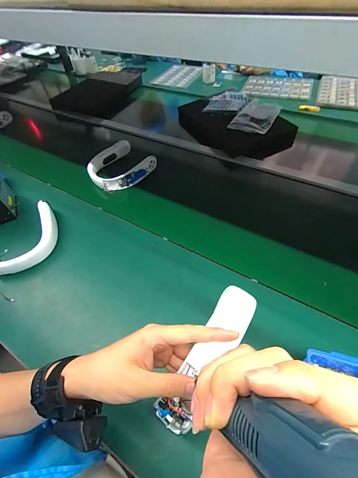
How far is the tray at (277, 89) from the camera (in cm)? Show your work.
Opposite edges: (243, 85), (311, 90)
Physical span ≈ 34.4 cm
Span in pixels = √((311 − 243)² + (90 − 85)²) = 68 px
Focal length ≈ 240 px
Depth = focal length × physical span ÷ span in pixels = 240 × 34.4 ÷ 68 = 121.4 cm
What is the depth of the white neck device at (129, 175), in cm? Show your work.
Opposite edges: (102, 189), (153, 155)
Physical span ≈ 20.8 cm
Span in pixels = √((153 − 102)² + (189 − 155)²) = 61 px
Depth = focal length × physical span ÷ span in pixels = 240 × 20.8 ÷ 61 = 81.8 cm
